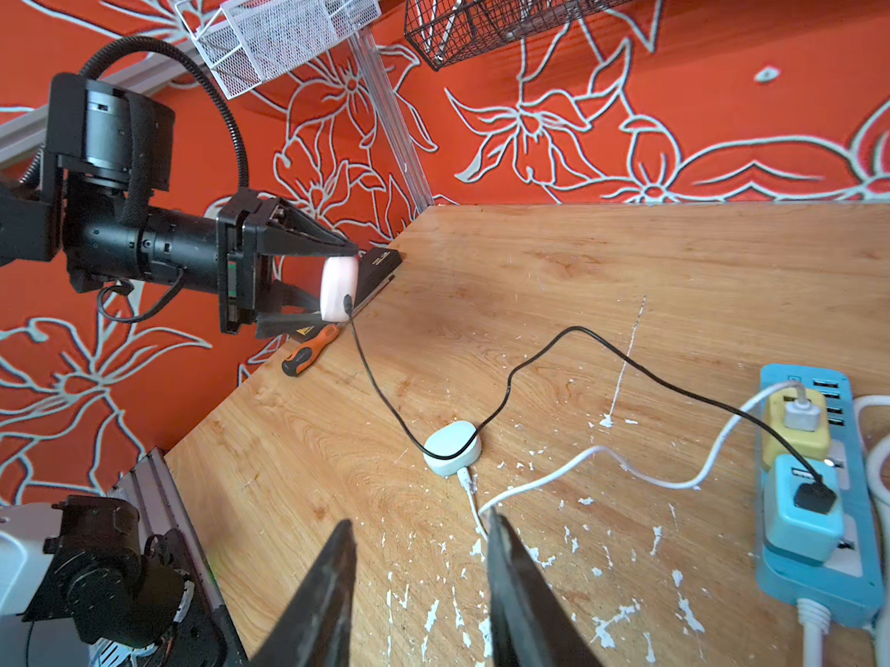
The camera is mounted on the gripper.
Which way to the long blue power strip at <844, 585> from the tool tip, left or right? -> right
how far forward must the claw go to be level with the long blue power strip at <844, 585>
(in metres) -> 0.064 metres
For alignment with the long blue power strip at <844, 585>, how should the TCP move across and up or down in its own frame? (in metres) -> 0.231 metres right, 0.124 metres down
